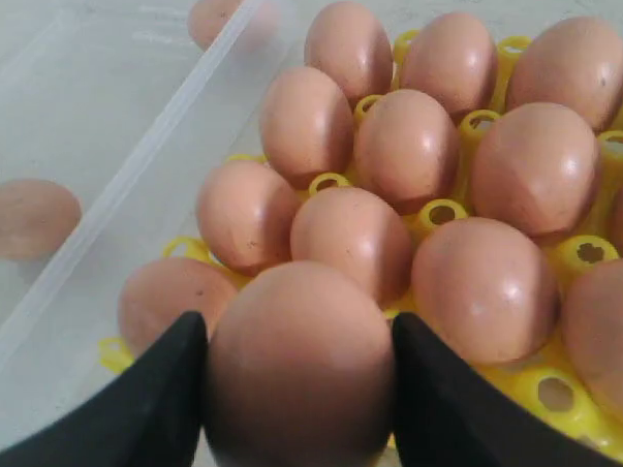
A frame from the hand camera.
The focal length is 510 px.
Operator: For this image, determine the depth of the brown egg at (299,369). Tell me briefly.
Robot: It's about 9.2 cm away.
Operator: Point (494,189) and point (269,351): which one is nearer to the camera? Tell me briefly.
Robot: It's point (269,351).
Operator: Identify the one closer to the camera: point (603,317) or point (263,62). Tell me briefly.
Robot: I'd say point (603,317).
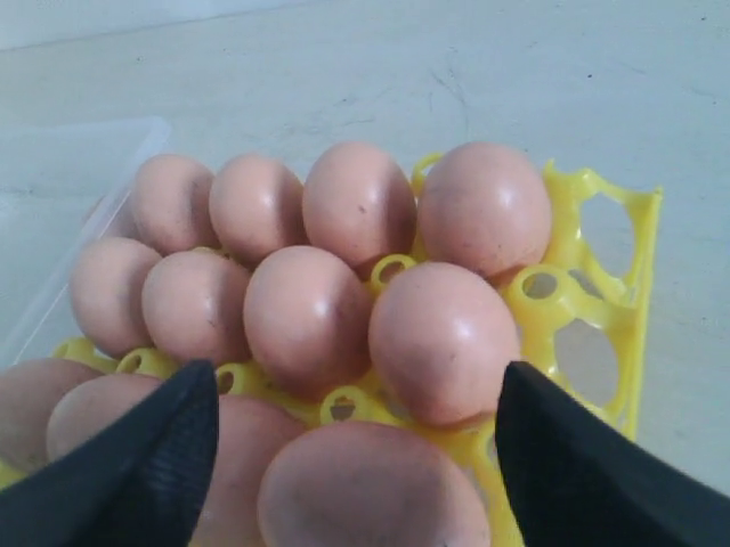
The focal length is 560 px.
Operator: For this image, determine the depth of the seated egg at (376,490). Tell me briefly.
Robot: It's about 12.4 cm away.
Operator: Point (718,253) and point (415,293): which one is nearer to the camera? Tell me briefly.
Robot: It's point (415,293).
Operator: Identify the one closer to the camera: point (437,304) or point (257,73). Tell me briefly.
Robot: I'd say point (437,304).
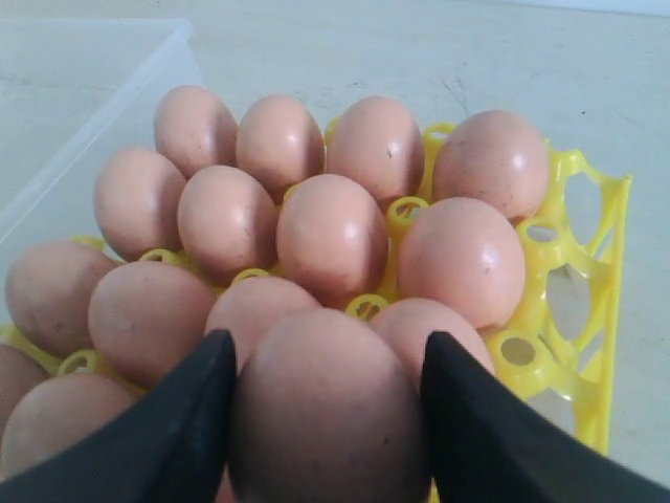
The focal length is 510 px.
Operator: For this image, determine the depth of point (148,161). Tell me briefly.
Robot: It's about 22.3 cm away.
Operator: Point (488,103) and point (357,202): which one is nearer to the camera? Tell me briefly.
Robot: It's point (357,202).
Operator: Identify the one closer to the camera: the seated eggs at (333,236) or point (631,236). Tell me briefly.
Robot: I'd say the seated eggs at (333,236).
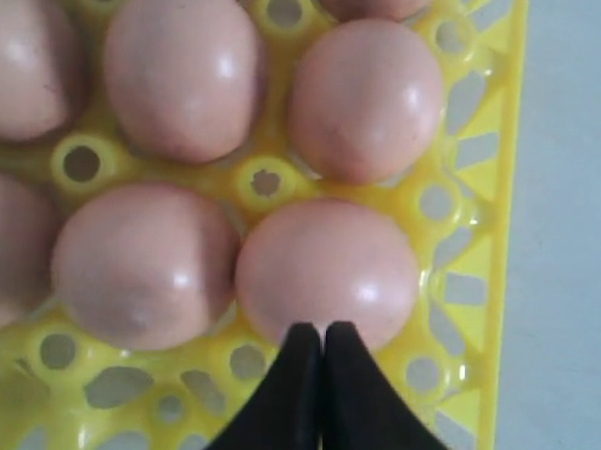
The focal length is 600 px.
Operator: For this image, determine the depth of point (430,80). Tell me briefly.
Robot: It's about 15.1 cm away.
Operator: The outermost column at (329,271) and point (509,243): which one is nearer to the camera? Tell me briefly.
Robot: It's the outermost column at (329,271).
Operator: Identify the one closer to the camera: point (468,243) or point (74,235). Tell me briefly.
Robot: I'd say point (74,235).
